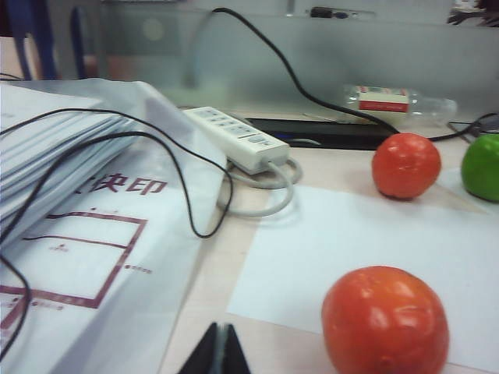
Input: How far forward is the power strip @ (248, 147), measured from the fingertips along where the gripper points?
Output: Approx. 13.3 inches.
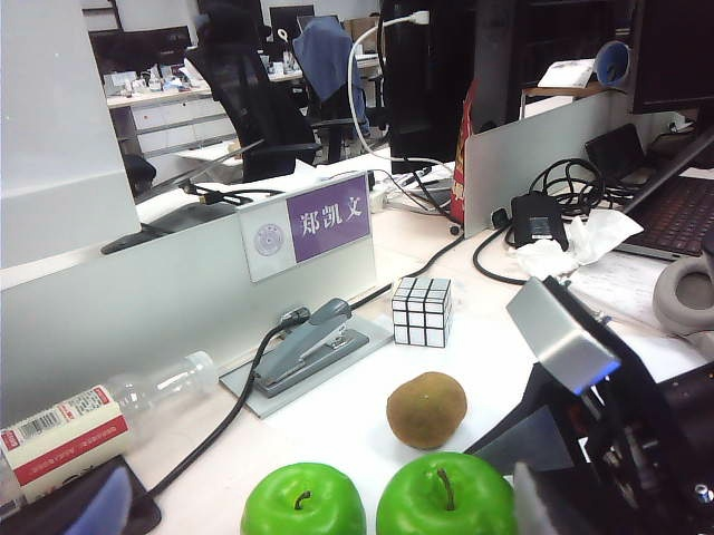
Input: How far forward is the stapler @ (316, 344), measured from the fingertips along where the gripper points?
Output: Approx. 14.2 inches.
